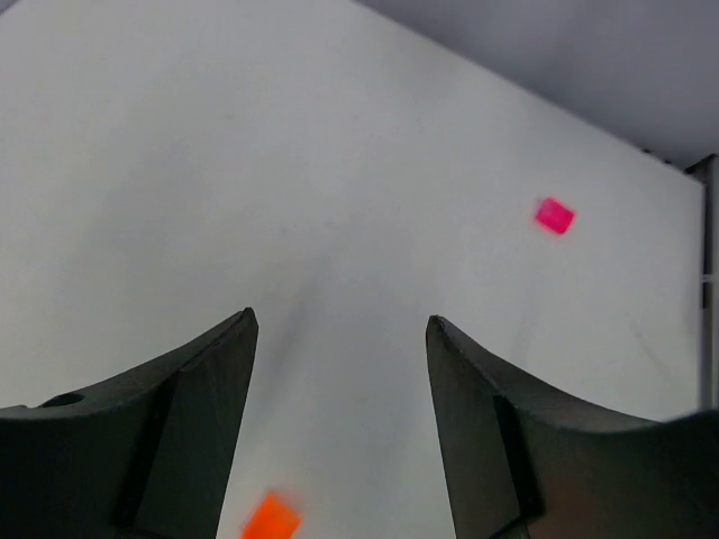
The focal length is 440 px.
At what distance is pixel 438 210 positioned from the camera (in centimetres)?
40.3

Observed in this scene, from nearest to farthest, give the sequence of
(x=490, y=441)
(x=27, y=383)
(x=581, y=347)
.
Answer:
(x=490, y=441) < (x=27, y=383) < (x=581, y=347)

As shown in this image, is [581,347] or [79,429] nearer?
[79,429]

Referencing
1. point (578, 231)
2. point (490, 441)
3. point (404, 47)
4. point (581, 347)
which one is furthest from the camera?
point (404, 47)

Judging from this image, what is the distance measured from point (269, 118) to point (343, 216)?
11.5cm

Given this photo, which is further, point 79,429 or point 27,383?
point 27,383

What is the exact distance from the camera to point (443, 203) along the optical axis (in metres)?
0.41

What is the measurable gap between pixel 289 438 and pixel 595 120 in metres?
0.52

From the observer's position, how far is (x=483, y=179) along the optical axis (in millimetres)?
431

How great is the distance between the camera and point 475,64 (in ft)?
1.61

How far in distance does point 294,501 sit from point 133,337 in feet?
0.51

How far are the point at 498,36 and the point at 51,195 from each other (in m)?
0.48

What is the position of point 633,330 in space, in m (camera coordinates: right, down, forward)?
(0.258, 0.055, 0.409)

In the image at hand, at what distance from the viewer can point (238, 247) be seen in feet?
1.13

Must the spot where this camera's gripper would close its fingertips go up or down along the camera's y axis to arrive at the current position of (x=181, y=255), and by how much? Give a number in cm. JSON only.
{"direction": "up", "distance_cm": 3.0}

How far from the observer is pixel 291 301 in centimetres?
33.8

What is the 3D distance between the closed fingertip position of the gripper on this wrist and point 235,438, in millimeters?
48

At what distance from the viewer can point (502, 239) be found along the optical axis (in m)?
0.41

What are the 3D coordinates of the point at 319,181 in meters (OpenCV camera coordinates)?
(-0.033, -0.079, 0.384)

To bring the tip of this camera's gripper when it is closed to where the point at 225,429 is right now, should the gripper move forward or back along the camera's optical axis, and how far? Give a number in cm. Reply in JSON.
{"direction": "back", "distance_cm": 3.2}

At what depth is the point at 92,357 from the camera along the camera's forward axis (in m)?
0.29

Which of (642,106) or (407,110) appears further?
(642,106)

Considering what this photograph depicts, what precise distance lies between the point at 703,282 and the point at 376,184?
370 millimetres

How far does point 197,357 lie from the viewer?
0.330ft

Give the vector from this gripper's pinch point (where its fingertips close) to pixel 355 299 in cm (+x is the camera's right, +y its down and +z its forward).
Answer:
(0.4, 0.4, 20.3)

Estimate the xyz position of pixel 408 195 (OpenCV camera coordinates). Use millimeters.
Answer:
(46, -69, 401)

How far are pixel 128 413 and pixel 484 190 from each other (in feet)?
1.33
